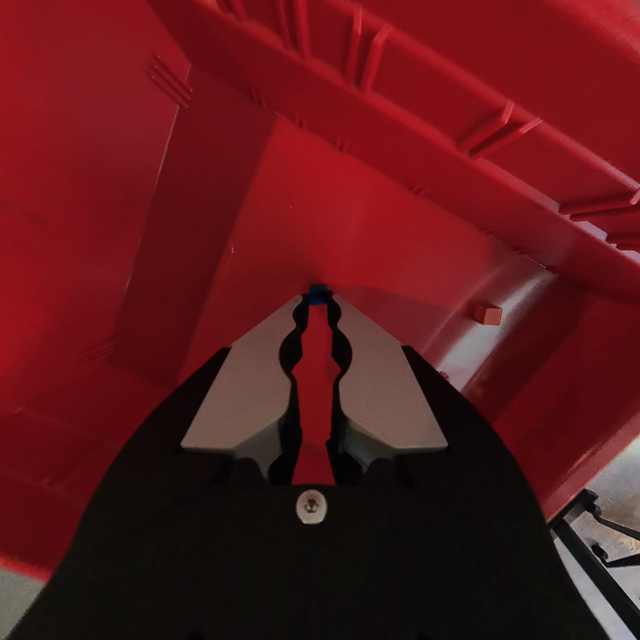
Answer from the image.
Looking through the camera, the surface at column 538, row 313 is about 0.167 m away.
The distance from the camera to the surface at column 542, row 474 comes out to 0.154 m.
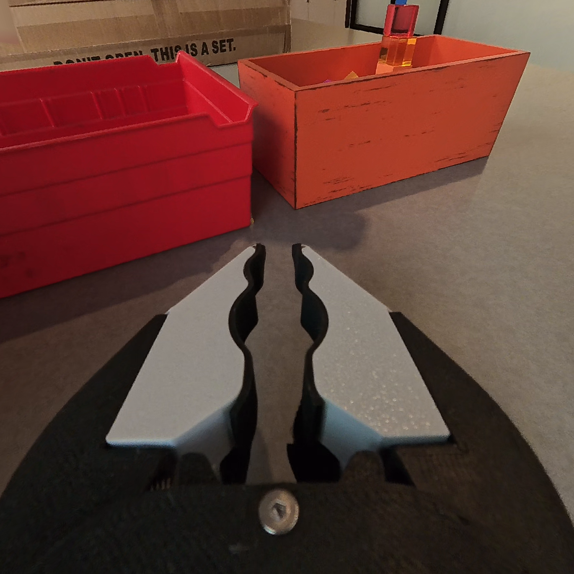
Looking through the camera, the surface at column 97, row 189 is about 0.212 m away.
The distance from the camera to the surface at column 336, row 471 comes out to 0.156 m.
